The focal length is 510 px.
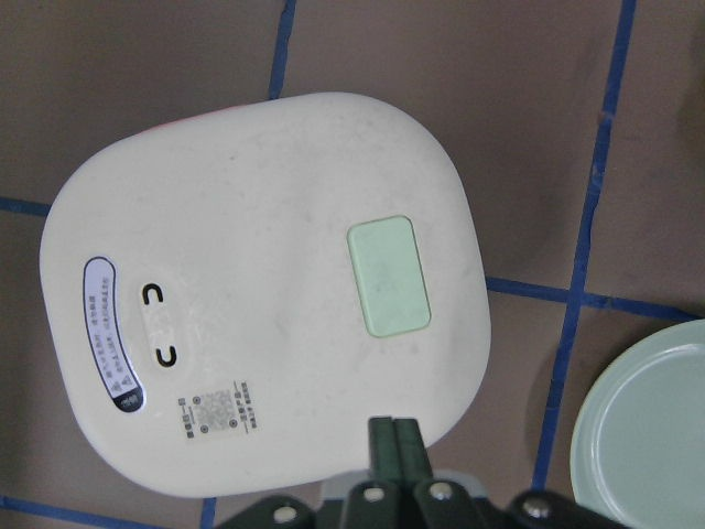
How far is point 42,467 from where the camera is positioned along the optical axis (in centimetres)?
40.9

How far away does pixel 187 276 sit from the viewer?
0.664ft

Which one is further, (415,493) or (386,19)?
(386,19)

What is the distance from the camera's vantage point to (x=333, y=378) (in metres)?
0.20

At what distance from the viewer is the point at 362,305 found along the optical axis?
200 millimetres

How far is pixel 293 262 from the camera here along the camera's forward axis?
20.0cm

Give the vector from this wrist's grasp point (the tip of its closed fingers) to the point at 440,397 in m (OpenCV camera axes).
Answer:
(0.022, -0.005, 0.046)

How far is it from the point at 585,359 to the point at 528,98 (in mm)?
199

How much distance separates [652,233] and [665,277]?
3.4 cm

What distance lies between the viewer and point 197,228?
20.2cm

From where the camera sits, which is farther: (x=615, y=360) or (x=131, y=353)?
(x=615, y=360)

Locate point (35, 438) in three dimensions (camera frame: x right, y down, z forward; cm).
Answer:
(-26.1, 14.3, 40.9)

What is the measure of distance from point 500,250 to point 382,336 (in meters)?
0.21

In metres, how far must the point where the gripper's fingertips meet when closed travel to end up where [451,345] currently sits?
0.06

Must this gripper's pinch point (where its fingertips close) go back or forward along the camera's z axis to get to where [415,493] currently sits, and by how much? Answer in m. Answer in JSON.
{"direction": "back", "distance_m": 0.045}

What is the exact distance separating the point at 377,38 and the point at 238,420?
0.966 feet

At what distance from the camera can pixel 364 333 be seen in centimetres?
20.1

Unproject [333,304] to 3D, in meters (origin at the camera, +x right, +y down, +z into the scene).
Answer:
(-0.010, 0.017, 0.200)

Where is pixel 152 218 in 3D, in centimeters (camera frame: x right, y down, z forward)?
(-8.2, -1.7, 20.3)

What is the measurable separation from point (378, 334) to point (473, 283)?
44 mm

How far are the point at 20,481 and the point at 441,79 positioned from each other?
46.1 cm

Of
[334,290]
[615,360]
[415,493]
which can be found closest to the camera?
[415,493]

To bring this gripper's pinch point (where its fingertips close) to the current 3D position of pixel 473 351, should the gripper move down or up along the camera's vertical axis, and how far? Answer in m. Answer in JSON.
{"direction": "up", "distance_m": 0.024}

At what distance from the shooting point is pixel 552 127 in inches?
14.72

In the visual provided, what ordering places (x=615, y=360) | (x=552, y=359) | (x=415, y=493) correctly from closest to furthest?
(x=415, y=493) → (x=615, y=360) → (x=552, y=359)

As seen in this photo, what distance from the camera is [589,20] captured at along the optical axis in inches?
14.50

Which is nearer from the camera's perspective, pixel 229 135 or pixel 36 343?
pixel 229 135
